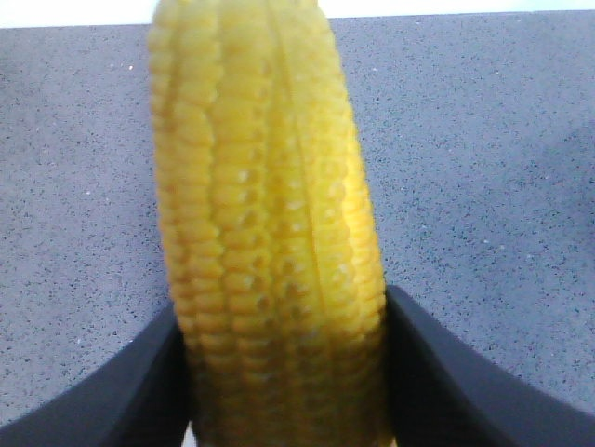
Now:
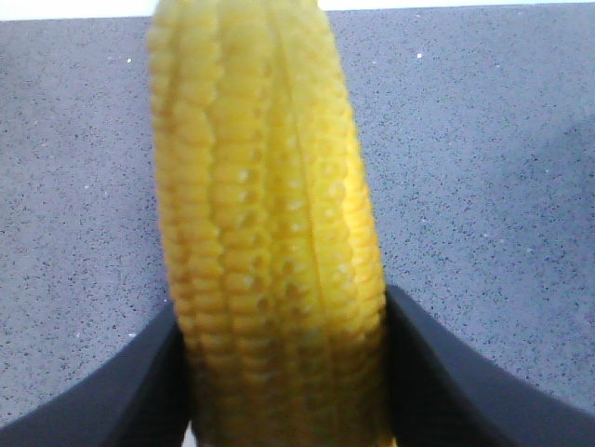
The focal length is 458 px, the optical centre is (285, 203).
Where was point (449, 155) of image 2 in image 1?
[449, 162]
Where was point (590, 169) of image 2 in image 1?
[590, 175]
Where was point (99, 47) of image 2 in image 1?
[102, 55]
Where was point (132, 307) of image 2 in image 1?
[133, 313]
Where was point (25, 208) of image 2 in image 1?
[27, 214]
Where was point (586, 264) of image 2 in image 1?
[586, 271]
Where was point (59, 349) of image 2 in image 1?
[59, 355]
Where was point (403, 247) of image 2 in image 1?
[403, 253]
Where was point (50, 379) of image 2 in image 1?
[51, 385]
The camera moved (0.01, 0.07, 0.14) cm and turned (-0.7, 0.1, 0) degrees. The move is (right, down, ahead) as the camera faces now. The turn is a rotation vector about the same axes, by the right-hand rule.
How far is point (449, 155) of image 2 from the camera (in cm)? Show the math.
Same point in image 1: (449, 162)
Lens distortion: small
Without the rotation = (449, 162) rotated by (0.7, -0.1, 0) degrees = (448, 156)
Disparity in x = 448 - 449 = -1 px, too small to triangulate
Estimated depth ≈ 43.0 cm
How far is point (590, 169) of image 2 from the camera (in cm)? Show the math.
Same point in image 1: (590, 175)
Lens distortion: small
Without the rotation = (590, 175) rotated by (0.7, -0.1, 0) degrees = (589, 169)
Disparity in x = 589 - 590 = -1 px, too small to triangulate
Estimated depth ≈ 43.5 cm
